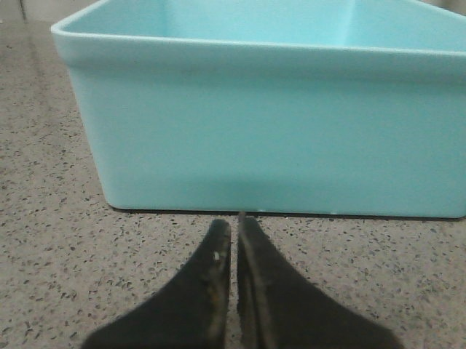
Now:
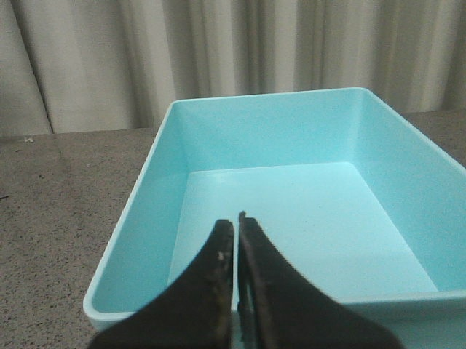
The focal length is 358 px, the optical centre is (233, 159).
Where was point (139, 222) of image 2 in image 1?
[117, 28]
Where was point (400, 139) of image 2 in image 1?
[395, 11]
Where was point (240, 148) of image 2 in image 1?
[227, 34]
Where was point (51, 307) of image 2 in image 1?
[13, 134]
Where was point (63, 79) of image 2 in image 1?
out of view
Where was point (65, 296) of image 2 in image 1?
[30, 128]
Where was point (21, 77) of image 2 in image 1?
out of view
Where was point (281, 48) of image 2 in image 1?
out of view
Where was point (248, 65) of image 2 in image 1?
out of view
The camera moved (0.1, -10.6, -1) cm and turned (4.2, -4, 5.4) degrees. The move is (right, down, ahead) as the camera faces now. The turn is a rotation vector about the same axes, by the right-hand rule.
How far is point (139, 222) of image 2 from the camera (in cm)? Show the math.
In image 1: (117, 28)
Lens distortion: small
With the camera's turn undone = (117, 28) rotated by (-4.2, 4, -5.4) degrees = (136, 69)
Parallax in y = 69 - 222 = -153 px
Pixels from centre = 69 - 159 = -90 px
Depth = (focal length * move down - pixels from centre * move ahead) / parallax = (358 * (-10.6) - (-90) * (-1)) / (-153) = (-3794.8 - 90) / (-153) = -3884.8 / (-153) = 25.4 cm
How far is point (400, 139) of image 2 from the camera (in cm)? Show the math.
In image 1: (395, 11)
Lens distortion: small
With the camera's turn undone = (395, 11) rotated by (-4.2, 4, -5.4) degrees = (407, 21)
Parallax in y = 21 - 139 = -118 px
Pixels from centre = 21 - 159 = -138 px
Depth = (focal length * move down - pixels from centre * move ahead) / parallax = (358 * (-10.6) - (-138) * (-1)) / (-118) = (-3794.8 - 138) / (-118) = -3932.8 / (-118) = 33.3 cm
